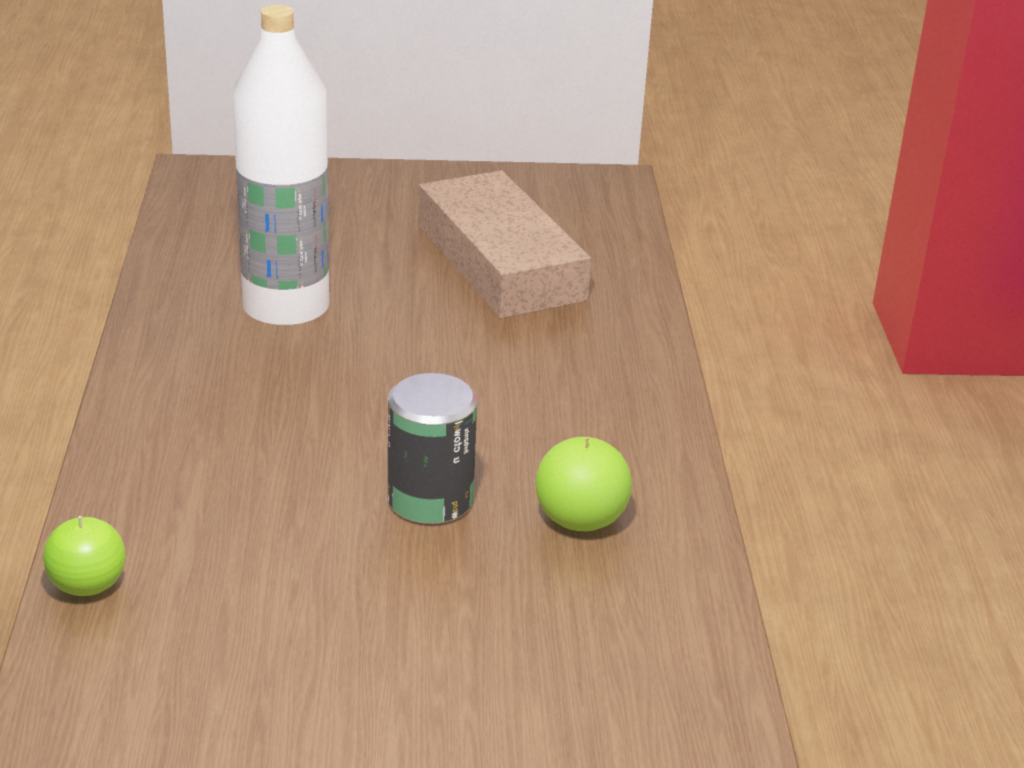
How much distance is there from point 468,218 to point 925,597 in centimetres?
101.6

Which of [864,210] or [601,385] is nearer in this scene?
[601,385]

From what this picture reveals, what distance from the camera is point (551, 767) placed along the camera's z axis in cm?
123.9

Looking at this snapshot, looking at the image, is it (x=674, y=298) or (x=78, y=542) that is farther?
(x=674, y=298)

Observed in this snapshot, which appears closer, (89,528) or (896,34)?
(89,528)

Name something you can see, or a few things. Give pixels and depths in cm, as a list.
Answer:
- bottle (282, 177): 164.6 cm

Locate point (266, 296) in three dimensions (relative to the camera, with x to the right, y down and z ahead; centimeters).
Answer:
(-24.3, -8.7, 171.9)

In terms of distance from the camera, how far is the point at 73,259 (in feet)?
10.42

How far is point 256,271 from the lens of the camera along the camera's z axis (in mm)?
1708

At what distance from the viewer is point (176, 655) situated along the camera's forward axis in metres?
1.32

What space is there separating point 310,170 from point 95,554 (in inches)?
18.78

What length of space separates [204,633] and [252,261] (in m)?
0.48

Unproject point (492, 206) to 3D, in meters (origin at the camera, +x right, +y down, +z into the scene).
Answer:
(-0.021, -0.190, 1.858)

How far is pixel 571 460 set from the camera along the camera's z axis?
1.44 m

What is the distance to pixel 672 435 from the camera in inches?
62.96

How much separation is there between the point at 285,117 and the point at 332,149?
0.65 meters

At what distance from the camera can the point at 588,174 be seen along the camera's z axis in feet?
6.73

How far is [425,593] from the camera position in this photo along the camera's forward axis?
1.39 m
